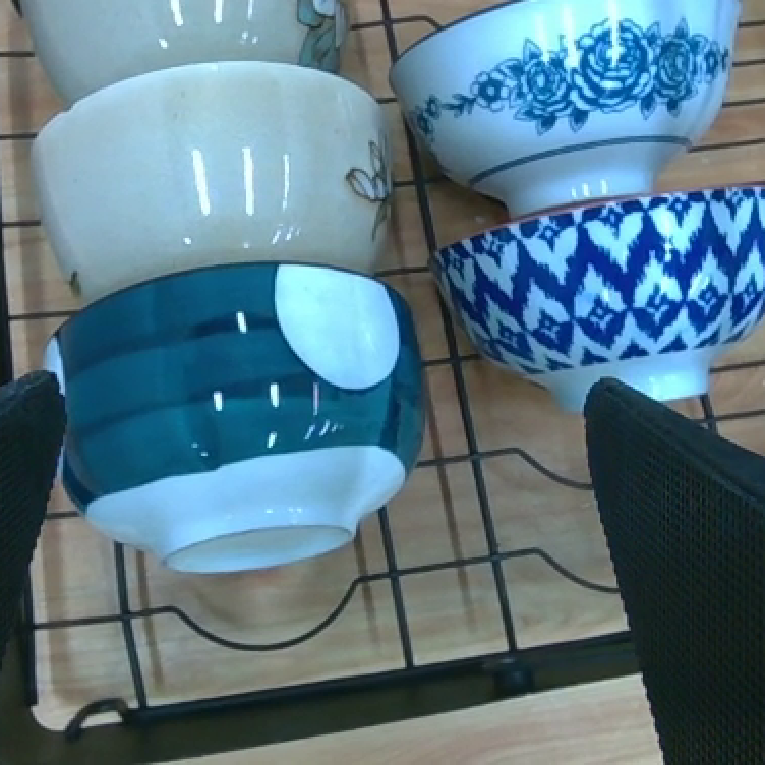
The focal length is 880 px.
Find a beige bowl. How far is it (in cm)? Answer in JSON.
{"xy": [214, 163], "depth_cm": 23.6}
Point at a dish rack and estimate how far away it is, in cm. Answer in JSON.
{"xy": [165, 668], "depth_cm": 31.0}
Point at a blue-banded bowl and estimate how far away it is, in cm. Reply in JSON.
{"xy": [597, 291], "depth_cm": 24.4}
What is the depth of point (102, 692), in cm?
30.6
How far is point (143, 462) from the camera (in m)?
0.220
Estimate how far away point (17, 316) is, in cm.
33.6
